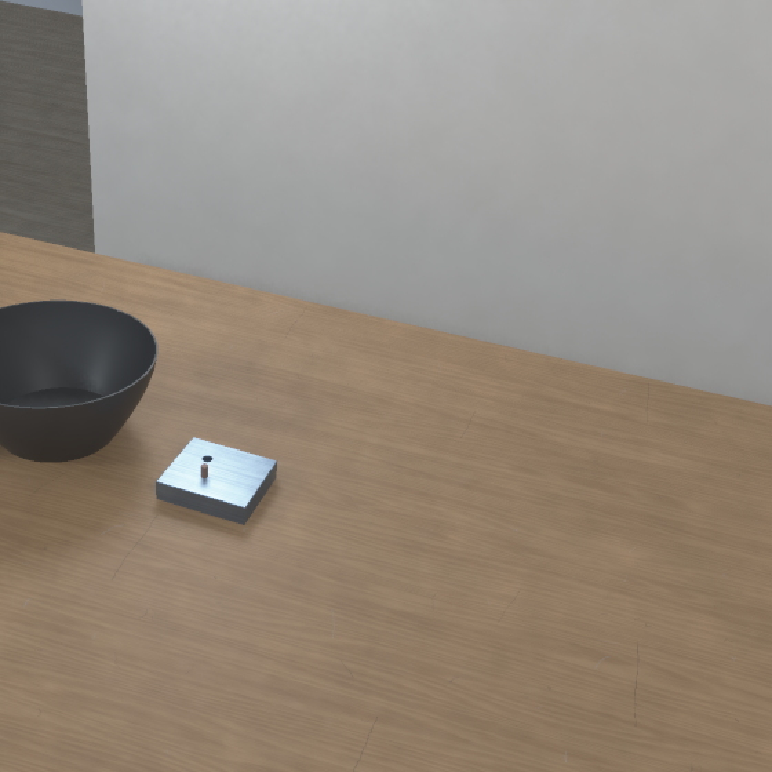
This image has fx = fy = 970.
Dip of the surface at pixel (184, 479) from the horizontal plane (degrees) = 0
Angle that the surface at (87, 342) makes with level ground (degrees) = 66
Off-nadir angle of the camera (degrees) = 57
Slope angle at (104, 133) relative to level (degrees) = 90
